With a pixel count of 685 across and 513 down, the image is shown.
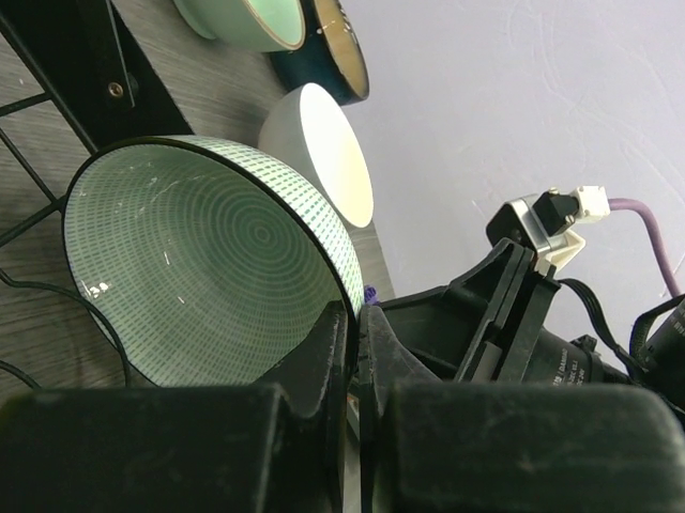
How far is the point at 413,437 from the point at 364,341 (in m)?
0.08

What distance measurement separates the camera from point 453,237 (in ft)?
1.96

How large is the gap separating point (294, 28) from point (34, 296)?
28.2 cm

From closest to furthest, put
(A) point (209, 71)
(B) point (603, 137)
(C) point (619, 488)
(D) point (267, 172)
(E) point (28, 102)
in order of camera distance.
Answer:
(C) point (619, 488) < (D) point (267, 172) < (E) point (28, 102) < (A) point (209, 71) < (B) point (603, 137)

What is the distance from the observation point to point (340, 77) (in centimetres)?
42.8

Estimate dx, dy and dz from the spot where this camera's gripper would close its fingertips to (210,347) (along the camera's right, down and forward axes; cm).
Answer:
(-5.4, 1.6, 3.0)

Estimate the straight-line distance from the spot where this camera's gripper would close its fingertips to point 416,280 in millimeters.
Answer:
477

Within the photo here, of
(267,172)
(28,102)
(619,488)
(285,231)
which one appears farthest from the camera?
(28,102)

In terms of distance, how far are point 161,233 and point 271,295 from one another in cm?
4.5

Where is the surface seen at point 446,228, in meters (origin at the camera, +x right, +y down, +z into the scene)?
(0.136, -0.037, 0.598)

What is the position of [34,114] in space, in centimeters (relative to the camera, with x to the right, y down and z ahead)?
(-13.6, -6.3, 20.8)

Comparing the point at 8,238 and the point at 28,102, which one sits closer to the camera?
the point at 8,238

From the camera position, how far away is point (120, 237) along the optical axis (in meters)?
0.16

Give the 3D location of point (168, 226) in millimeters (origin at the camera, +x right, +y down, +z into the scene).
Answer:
(-62, -11, 166)

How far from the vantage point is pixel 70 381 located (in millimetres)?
187

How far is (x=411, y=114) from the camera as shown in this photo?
60.4 cm

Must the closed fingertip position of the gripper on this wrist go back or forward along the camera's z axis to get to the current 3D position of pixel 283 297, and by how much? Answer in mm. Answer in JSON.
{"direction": "forward", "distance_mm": 19}

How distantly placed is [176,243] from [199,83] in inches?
8.11

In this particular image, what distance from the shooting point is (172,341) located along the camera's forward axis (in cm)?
17.9

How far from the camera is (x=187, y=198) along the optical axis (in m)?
0.16

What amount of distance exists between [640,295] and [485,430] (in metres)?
0.60

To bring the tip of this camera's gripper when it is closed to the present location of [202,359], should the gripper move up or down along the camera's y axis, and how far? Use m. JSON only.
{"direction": "down", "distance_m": 0.021}

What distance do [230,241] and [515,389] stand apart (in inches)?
5.70

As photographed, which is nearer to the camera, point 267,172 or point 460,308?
point 267,172

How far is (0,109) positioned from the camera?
7.27 inches

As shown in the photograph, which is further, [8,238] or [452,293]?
[452,293]

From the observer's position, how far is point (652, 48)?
0.50 meters
